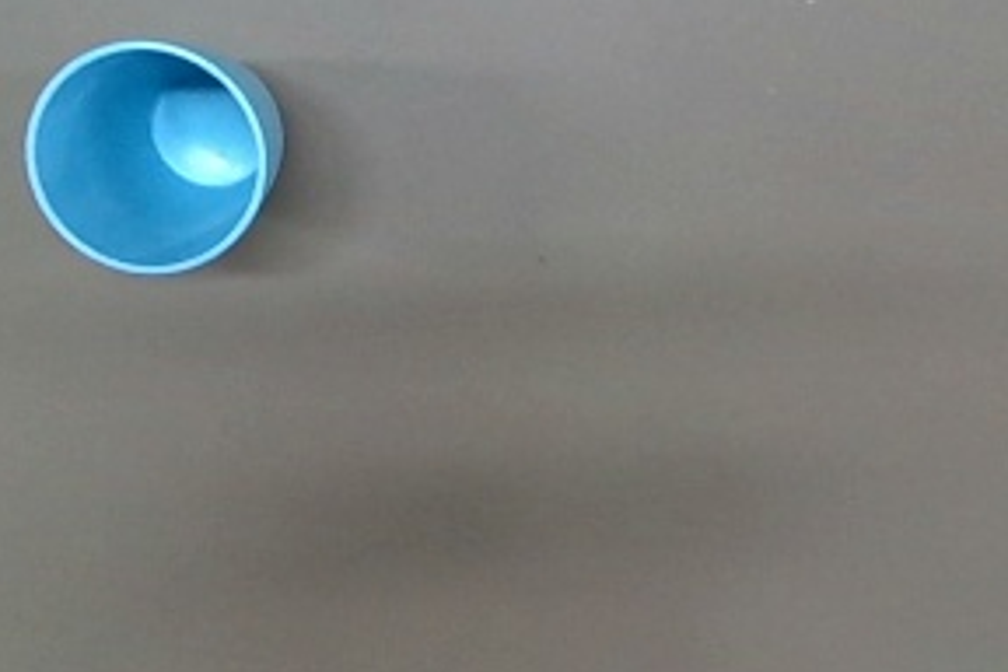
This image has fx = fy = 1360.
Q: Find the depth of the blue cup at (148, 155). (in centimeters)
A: About 54.0cm.
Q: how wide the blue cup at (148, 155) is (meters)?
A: Something like 0.093m.
